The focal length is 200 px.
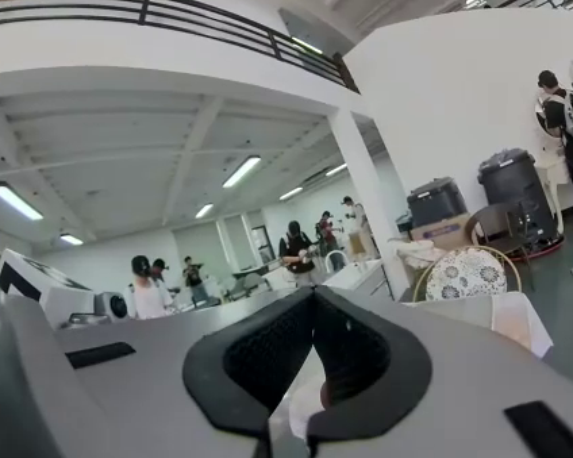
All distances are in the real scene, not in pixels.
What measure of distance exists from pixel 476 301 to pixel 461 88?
8.709ft

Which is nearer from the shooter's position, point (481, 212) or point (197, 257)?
point (481, 212)

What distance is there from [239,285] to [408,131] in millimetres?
3988

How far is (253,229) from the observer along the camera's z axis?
539.3 cm

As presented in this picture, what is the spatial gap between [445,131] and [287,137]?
7.434 ft

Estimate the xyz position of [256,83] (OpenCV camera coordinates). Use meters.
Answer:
(-0.268, -1.125, 1.345)

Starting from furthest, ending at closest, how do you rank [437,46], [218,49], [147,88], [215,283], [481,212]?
[215,283] → [437,46] → [481,212] → [218,49] → [147,88]

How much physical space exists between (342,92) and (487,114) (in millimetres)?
1858

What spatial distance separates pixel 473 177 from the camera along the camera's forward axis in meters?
1.834

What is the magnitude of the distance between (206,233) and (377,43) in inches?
226.17

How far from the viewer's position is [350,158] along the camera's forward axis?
7.046 ft

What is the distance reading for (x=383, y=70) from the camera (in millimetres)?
2207

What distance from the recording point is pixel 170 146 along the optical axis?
217.7 cm

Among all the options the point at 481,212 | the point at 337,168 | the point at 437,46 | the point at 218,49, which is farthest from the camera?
the point at 337,168

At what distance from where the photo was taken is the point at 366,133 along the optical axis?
3.730m

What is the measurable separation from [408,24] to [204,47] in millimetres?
2845

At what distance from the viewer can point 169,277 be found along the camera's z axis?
496.3 centimetres

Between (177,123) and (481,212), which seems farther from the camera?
(177,123)

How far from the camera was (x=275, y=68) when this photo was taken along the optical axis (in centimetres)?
151.0

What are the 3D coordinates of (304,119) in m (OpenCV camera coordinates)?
(0.234, -1.518, 2.567)

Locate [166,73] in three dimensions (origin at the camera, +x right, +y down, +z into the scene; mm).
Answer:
(-784, -920, 965)

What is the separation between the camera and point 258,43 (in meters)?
1.681

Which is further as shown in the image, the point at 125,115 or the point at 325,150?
the point at 325,150
